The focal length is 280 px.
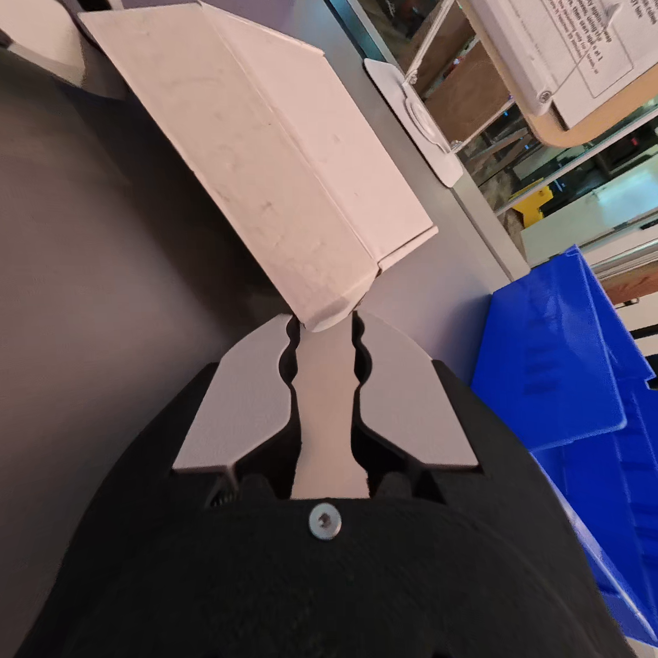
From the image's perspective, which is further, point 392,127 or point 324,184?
point 392,127

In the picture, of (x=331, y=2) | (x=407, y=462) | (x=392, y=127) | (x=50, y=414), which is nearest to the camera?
(x=407, y=462)

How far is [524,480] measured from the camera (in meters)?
0.060

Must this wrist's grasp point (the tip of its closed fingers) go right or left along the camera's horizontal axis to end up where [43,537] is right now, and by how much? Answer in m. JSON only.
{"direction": "left", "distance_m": 0.084}

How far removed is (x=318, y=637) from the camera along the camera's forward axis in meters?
0.038

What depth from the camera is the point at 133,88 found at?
111 mm

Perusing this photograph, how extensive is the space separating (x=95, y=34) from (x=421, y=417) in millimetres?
186

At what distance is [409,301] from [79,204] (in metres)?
0.229

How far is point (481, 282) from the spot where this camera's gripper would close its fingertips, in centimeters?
32.9

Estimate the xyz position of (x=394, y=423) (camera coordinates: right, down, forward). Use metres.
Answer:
(0.017, 0.025, 0.073)

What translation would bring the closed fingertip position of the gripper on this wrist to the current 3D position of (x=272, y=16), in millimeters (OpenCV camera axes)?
(-57, -318, 141)

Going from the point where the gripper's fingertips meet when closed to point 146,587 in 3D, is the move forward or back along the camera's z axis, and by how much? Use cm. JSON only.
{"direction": "back", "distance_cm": 10.3}

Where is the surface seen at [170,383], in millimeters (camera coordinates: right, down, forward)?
(-67, 23, 116)

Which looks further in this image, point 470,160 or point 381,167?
point 470,160

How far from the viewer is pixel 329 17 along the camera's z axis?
0.386 metres

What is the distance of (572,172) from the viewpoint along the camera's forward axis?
461.1cm

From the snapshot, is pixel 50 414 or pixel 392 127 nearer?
pixel 50 414

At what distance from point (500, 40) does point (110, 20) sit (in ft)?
1.316

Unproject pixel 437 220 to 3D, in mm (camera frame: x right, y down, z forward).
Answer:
(145, -145, 369)

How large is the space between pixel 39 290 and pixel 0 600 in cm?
9.3

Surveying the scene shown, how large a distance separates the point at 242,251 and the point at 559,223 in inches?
199.50

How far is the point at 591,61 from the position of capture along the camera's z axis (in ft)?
1.013

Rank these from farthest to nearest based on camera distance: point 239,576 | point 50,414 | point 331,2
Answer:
point 331,2 > point 50,414 > point 239,576

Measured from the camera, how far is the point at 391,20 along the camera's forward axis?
4.184m

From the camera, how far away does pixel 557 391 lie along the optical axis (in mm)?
188

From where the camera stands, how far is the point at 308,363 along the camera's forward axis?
163 mm

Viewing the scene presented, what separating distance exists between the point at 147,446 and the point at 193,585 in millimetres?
36
